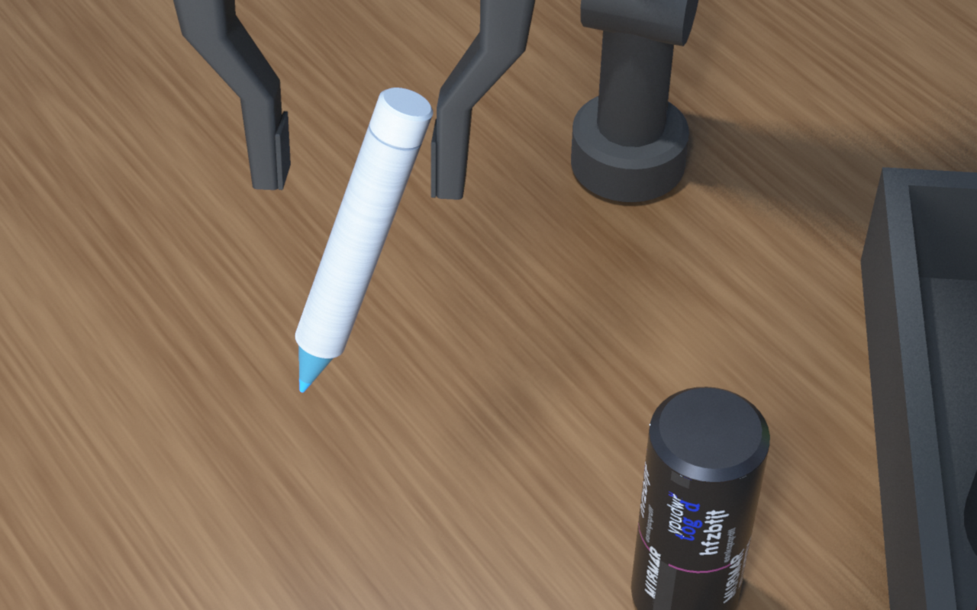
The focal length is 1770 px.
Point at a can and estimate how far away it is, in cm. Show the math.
Position in the image: (698, 500)
Edges: (641, 494), (756, 507)
Size in the image = √((756 - 641)² + (507 - 494)²) = 116 px
Real size ≈ 5.2 cm
Distance = focal length · real size / size in the image = 1770 · 5.2 / 116 = 79.3 cm
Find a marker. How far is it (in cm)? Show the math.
Position in the image: (361, 228)
Edges: (331, 231), (381, 250)
Size in the image = √((381 - 331)² + (250 - 231)²) = 53 px
Real size ≈ 1.6 cm
Distance = focal length · real size / size in the image = 1770 · 1.6 / 53 = 53.4 cm
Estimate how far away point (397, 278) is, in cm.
101.7
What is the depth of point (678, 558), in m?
0.808
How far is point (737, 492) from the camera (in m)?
0.771
